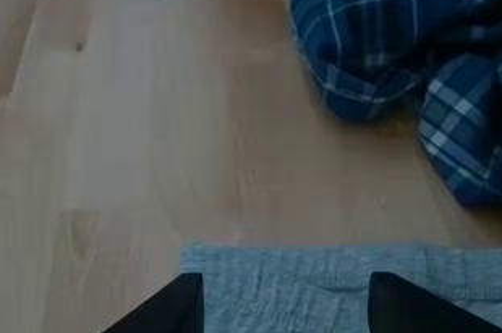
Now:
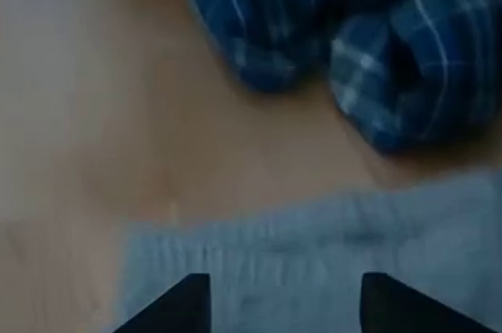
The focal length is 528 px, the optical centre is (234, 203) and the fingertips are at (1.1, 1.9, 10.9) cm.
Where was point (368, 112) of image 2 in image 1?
[456, 159]
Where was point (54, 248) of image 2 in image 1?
[112, 245]
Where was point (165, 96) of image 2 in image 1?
[248, 109]
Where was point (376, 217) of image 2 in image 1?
[446, 273]
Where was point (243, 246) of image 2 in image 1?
[300, 278]
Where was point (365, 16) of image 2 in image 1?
[469, 59]
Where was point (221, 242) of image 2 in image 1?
[278, 269]
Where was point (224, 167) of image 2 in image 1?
[294, 192]
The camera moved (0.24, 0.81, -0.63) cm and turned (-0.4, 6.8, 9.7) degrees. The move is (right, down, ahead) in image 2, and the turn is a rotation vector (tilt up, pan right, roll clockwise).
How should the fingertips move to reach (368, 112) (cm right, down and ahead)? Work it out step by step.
In image 1: (456, 159)
Lens distortion: small
Without the rotation = (456, 159) rotated by (0.4, -6.8, -9.7) degrees = (376, 127)
Shift in y = 127 - 112 = 15 px
Pixels from centre = 127 - 203 = -76 px
Depth = (focal length × move down - pixels from centre × move ahead) / shift = (528 × 0.81 - (-76) × (-0.63)) / 15 = (427.68 - 47.88) / 15 = 379.8 / 15 = 25.3 cm
Right of the camera = (x - centre x) × depth / focal length = (368 - 234) × 25.3 / 528 = 6.4 cm
Down from the camera = (y - centre y) × depth / focal length = (112 - 203) × 25.3 / 528 = -4.4 cm
From the fingertips = (right, down, depth) - fingertips = (6.4, -4.4, 25.3) - (1.1, 1.9, 10.9) = (5.3, -6.3, 14.4) cm
Would closing now pinch that exact spot? no
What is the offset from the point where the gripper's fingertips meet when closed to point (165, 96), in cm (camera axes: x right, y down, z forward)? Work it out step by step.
In image 1: (248, 109)
Lens distortion: small
Without the rotation = (248, 109) rotated by (0.4, -6.8, -9.7) degrees = (169, 109)
Shift in y = 109 - 96 = 13 px
Pixels from centre = 109 - 203 = -94 px
Depth = (focal length × move down - pixels from centre × move ahead) / shift = (528 × 0.81 - (-94) × (-0.63)) / 13 = (427.68 - 59.22) / 13 = 368.46 / 13 = 28.3 cm
Right of the camera = (x - centre x) × depth / focal length = (165 - 234) × 28.3 / 528 = -3.7 cm
Down from the camera = (y - centre y) × depth / focal length = (96 - 203) × 28.3 / 528 = -5.7 cm
From the fingertips = (right, down, depth) - fingertips = (-3.7, -5.7, 28.3) - (1.1, 1.9, 10.9) = (-4.8, -7.6, 17.4) cm
Would closing now pinch that exact spot? no
